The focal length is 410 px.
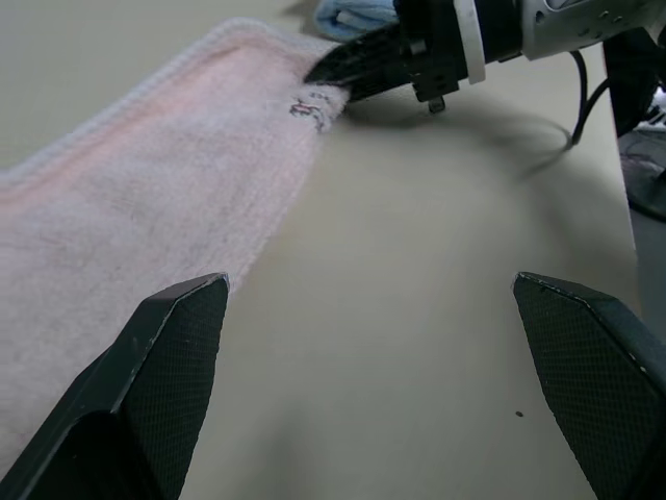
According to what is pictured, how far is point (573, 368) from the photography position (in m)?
0.076

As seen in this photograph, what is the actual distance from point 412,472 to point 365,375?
37 mm

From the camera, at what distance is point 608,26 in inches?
8.91

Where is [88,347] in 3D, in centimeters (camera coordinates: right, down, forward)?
(-8.5, 3.3, 14.1)

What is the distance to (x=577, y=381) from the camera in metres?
0.075

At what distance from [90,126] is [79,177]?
4.4cm

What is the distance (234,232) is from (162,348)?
0.127 m

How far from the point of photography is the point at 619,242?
232 mm

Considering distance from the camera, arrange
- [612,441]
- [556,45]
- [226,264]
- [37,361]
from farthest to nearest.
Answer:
[556,45]
[226,264]
[37,361]
[612,441]

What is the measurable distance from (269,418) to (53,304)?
8.8 centimetres

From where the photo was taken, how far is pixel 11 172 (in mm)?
199

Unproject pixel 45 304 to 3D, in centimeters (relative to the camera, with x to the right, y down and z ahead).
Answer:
(-10.3, 1.9, 14.6)

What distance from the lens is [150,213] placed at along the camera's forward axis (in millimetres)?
185

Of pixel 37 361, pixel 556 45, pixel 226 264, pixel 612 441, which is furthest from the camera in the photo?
pixel 556 45

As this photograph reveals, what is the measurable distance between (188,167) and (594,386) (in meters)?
0.196

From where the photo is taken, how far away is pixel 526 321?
0.319 ft

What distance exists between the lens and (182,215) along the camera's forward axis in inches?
7.40

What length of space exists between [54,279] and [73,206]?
4.2 cm

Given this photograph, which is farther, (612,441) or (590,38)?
(590,38)

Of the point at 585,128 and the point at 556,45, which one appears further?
the point at 585,128

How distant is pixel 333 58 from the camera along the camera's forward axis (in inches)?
10.63

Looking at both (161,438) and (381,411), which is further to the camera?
(381,411)

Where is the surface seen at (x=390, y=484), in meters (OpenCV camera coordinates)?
(0.018, 0.074, 0.130)
